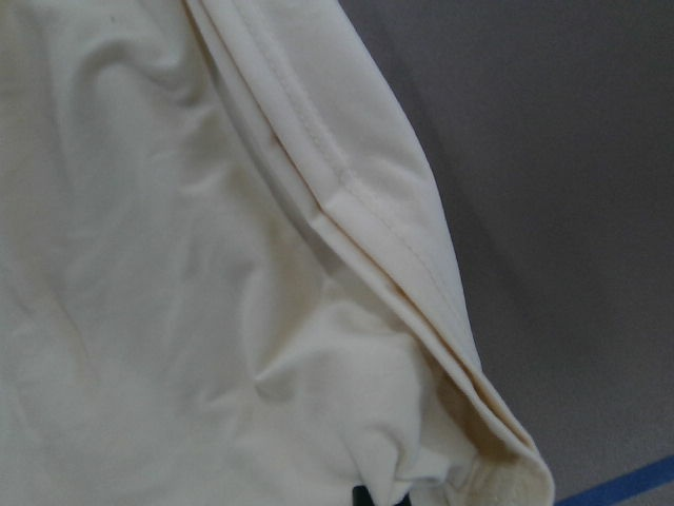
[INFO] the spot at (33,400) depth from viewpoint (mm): 219
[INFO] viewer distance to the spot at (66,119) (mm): 206
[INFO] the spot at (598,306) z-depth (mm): 200
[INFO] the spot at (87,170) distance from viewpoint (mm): 208
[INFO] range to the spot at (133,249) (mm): 211
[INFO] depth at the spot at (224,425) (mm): 214
